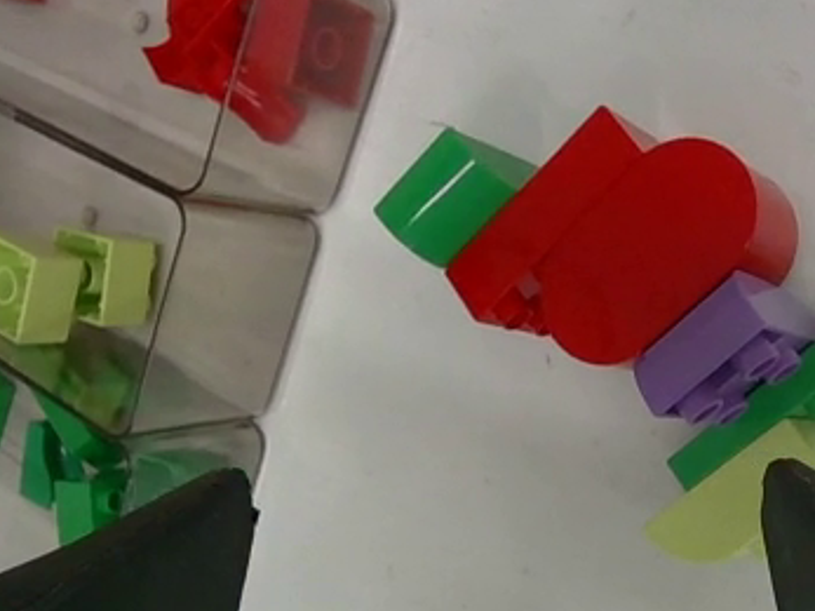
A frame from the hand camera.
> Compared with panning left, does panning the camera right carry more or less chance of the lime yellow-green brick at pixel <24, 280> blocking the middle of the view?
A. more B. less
B
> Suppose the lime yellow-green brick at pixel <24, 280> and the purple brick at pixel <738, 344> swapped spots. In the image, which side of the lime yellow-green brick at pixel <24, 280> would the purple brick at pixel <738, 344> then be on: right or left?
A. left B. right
A
